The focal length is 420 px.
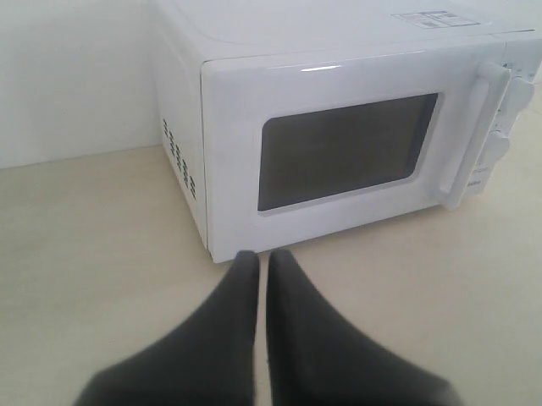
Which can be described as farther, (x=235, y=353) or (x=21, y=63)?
(x=21, y=63)

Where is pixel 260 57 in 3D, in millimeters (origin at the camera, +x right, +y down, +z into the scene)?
(-8, -116, 382)

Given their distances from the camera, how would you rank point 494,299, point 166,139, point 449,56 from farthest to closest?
point 166,139 → point 494,299 → point 449,56

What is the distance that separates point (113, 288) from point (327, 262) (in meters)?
0.256

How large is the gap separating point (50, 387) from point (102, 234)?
203mm

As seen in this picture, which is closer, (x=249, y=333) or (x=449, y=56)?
(x=249, y=333)

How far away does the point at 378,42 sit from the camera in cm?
43.6

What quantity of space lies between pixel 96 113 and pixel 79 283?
0.279 m

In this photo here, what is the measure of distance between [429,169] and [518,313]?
0.195 m

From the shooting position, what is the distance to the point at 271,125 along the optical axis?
404 mm

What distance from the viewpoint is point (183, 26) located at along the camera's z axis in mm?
447

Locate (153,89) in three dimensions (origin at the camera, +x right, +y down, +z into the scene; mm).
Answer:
(-182, -150, 657)

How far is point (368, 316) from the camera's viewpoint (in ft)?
1.522

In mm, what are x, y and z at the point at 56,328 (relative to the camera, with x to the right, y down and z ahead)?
(-221, 150, 437)

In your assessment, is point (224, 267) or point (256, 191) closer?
point (256, 191)

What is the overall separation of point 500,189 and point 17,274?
700 millimetres

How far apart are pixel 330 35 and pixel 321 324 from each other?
0.415m

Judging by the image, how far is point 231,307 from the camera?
83mm

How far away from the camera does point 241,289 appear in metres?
0.091

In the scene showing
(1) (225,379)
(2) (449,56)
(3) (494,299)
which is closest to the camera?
(1) (225,379)

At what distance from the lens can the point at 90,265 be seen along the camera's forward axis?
19.98 inches

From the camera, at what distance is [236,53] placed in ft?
1.270

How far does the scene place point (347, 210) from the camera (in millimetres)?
533
